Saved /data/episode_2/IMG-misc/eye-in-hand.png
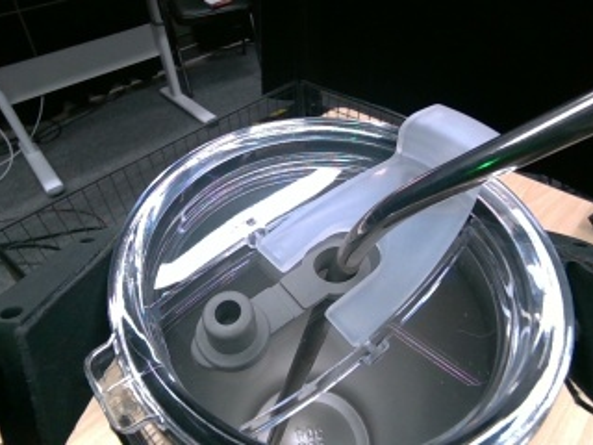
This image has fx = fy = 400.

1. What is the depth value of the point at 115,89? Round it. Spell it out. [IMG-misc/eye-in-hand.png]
two hundred twenty centimetres
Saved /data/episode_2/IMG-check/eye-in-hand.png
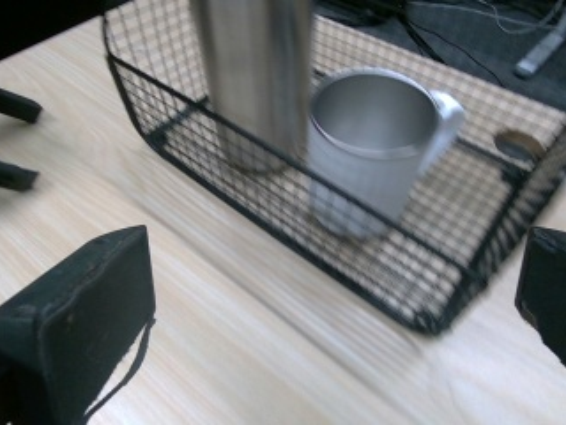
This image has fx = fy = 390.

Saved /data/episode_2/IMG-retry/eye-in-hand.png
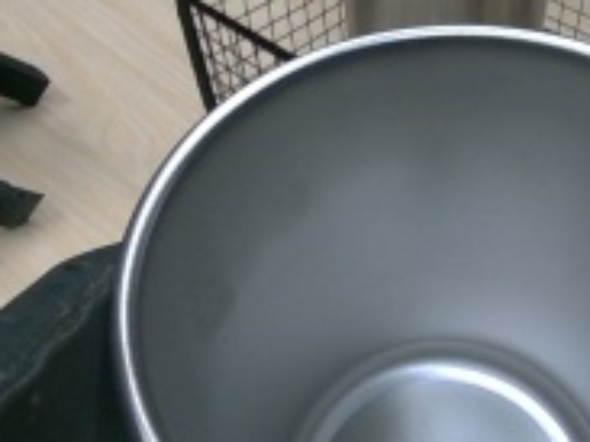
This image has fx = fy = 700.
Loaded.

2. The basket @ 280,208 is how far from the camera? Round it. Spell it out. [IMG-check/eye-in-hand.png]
thirty-four centimetres
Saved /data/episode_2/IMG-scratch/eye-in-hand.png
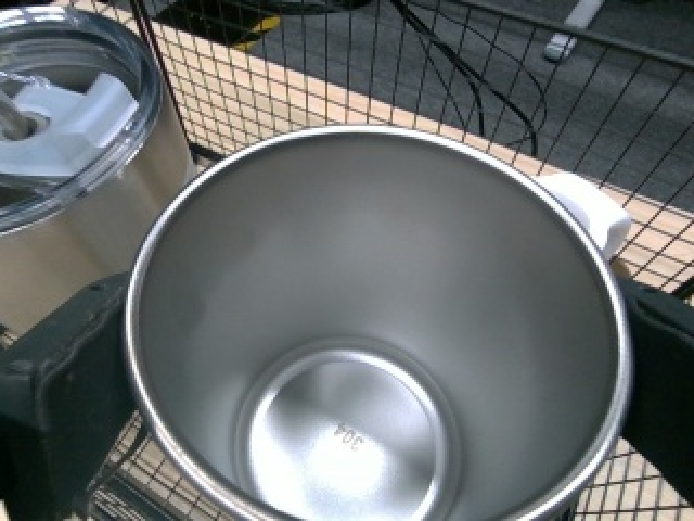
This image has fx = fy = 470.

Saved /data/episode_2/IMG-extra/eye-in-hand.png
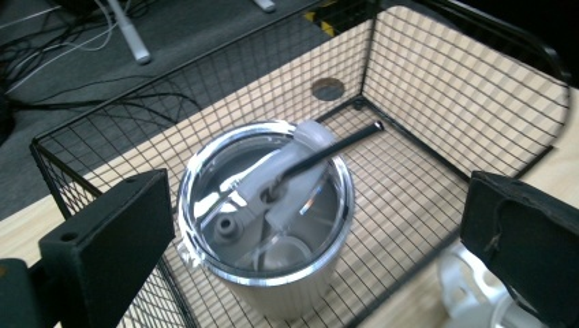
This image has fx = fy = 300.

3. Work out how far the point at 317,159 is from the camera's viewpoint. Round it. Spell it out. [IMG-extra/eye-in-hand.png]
fourteen centimetres
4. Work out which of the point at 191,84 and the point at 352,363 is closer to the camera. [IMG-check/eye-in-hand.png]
the point at 352,363
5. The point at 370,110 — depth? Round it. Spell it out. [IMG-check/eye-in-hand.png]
twenty-nine centimetres
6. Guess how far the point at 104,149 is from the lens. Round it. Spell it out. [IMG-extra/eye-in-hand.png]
one hundred fifteen centimetres
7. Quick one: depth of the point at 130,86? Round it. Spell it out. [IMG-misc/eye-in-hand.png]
two hundred twenty-four centimetres
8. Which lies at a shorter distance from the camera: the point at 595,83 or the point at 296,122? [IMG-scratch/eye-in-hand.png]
the point at 296,122
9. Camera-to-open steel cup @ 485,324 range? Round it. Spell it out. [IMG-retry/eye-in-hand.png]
twelve centimetres
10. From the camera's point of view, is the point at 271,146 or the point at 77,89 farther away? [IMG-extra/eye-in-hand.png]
the point at 77,89
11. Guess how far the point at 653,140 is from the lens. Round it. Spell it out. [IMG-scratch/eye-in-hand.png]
one hundred twenty-seven centimetres
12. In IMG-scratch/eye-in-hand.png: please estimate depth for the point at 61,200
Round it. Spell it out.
eleven centimetres
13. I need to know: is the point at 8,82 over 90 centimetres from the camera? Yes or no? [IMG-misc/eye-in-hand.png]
yes
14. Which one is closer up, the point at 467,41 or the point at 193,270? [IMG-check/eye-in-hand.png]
the point at 193,270
